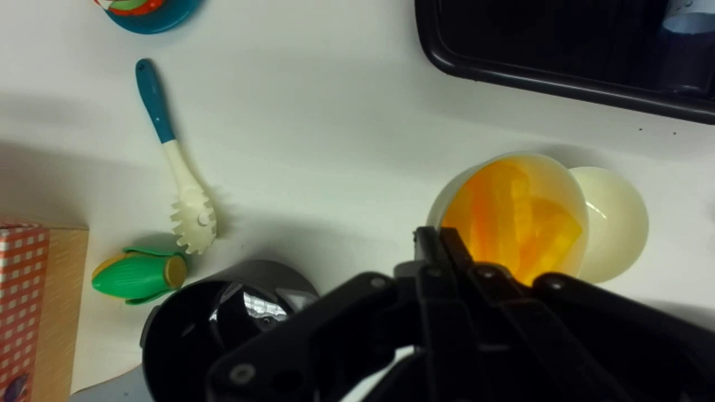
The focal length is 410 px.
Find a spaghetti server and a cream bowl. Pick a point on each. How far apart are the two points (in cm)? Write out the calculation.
Spaghetti server: pixel (192, 215), depth ≈ 33.4 cm
Cream bowl: pixel (617, 223), depth ≈ 28.7 cm
Offset in the image plane ≈ 31.6 cm
Depth offset = 33.4 - 28.7 = 4.7 cm
Total distance = sqrt(offset in the image plane^2 + depth offset^2) = sqrt(31.6^2 + 4.7^2) = 31.9 cm
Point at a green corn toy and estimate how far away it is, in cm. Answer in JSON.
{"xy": [140, 276], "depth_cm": 31.4}
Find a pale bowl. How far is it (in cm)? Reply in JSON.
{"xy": [550, 173], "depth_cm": 19.8}
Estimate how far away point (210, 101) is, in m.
0.337
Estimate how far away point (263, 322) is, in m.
0.338
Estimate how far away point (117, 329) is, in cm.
36.4
